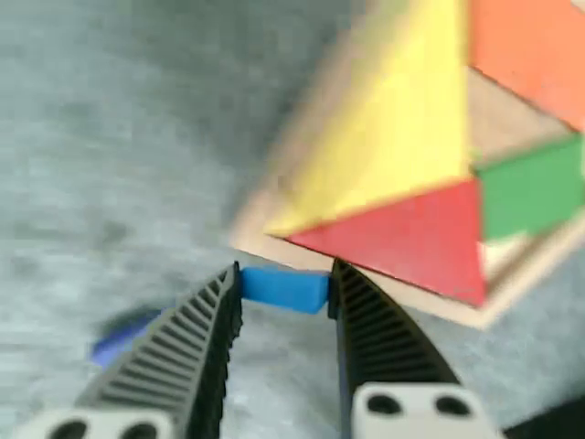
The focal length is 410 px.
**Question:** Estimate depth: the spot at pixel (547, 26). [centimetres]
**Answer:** 10.4 cm

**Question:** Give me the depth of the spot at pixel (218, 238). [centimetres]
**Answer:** 16.3 cm

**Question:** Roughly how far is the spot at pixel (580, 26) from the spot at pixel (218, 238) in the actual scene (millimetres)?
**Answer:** 130 mm

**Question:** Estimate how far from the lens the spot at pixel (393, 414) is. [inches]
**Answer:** 2.9 in

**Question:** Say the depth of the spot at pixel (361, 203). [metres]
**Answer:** 0.140 m

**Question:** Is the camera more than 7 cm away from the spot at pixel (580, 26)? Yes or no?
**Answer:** yes

